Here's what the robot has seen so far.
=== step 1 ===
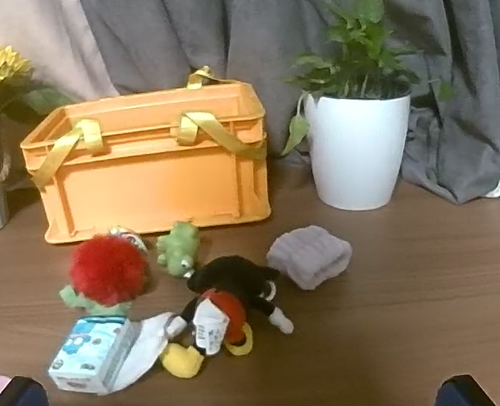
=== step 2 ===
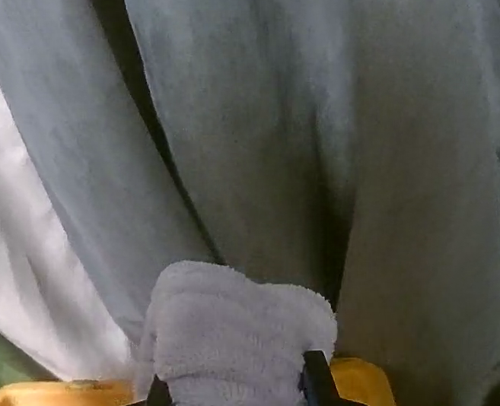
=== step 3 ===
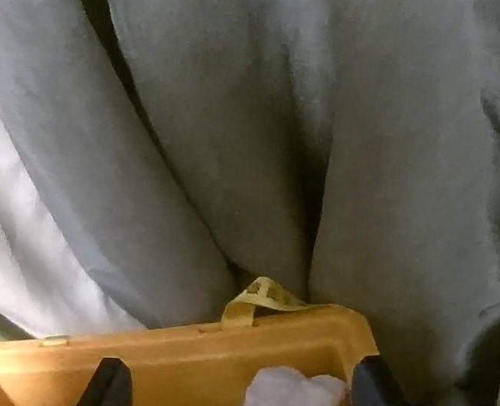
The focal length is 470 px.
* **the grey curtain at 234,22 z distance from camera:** 24.2 centimetres
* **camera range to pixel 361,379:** 10.4 centimetres
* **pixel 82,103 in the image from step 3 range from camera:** 23.3 centimetres
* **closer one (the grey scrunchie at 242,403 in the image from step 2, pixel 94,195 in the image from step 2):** The grey scrunchie at 242,403 in the image from step 2
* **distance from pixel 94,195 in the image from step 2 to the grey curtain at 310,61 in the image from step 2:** 15.6 centimetres
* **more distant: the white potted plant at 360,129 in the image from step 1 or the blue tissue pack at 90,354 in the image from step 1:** The white potted plant
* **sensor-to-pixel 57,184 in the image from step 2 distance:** 28.2 centimetres
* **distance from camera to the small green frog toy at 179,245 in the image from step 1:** 48.1 centimetres
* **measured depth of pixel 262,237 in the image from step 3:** 29.9 centimetres
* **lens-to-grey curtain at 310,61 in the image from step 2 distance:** 28.6 centimetres
